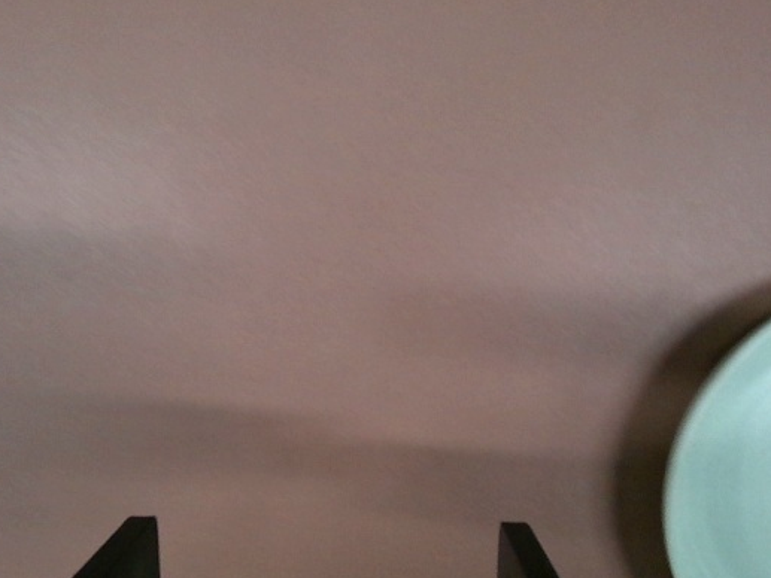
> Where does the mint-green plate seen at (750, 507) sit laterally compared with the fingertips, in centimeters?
18.4 cm to the right
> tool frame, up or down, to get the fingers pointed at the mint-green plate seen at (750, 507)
down
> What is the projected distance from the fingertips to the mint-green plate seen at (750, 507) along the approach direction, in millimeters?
approximately 92 mm
